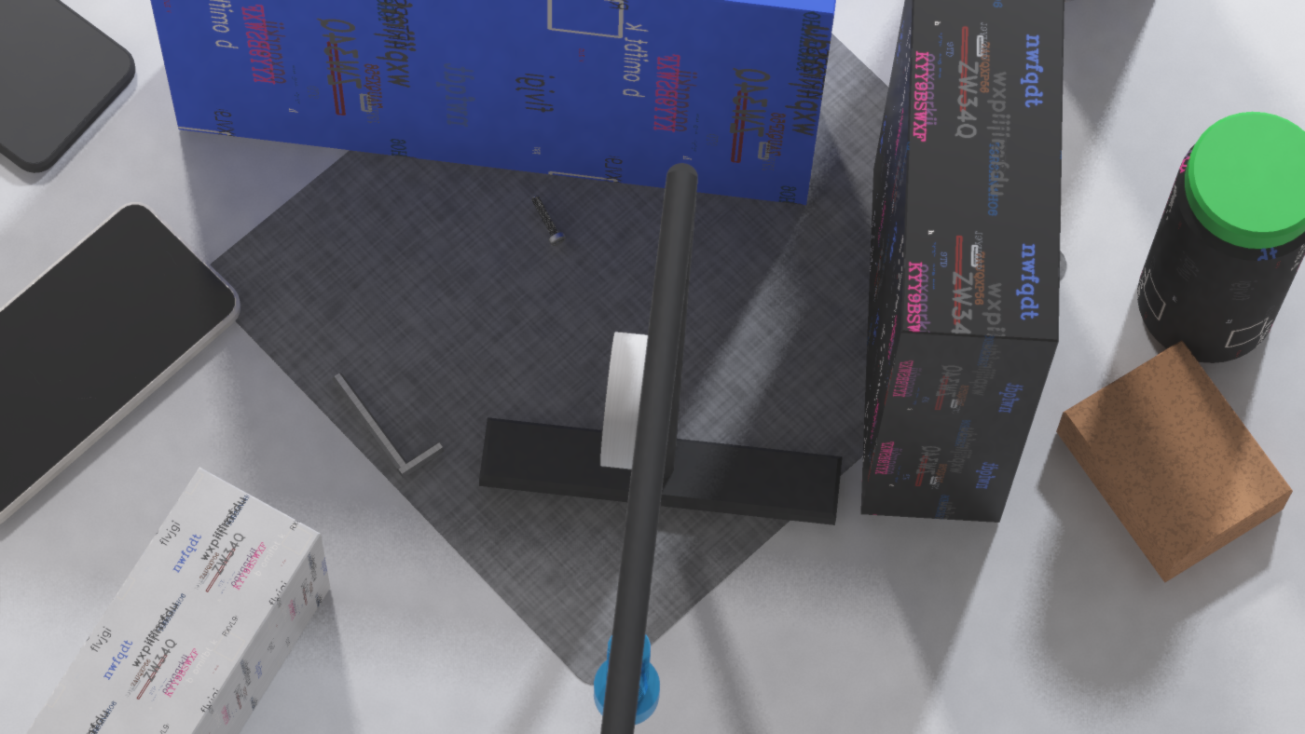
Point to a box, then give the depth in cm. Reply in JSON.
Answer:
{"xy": [963, 255], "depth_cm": 151.4}

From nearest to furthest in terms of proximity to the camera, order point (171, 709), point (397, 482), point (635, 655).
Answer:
1. point (635, 655)
2. point (171, 709)
3. point (397, 482)

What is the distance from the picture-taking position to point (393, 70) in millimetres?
1678

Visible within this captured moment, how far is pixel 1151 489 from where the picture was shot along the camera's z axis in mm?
1684

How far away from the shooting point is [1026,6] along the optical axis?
5.104 ft

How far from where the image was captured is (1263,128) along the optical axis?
162.0cm

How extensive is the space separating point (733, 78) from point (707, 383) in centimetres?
15.5

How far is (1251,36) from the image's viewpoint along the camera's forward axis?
1.80 metres

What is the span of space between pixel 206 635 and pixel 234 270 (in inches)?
8.33

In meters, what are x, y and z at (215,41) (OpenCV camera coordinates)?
(-0.192, -0.143, 1.673)

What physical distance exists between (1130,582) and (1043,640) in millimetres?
48

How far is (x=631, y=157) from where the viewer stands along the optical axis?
173.3cm

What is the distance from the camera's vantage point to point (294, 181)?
1.76 metres

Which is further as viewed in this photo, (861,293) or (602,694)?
(861,293)

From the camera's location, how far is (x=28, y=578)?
1.68 meters

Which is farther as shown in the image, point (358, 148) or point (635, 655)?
point (358, 148)

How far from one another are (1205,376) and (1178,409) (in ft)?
0.07

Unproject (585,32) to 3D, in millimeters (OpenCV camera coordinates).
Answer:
(-28, -143, 1620)
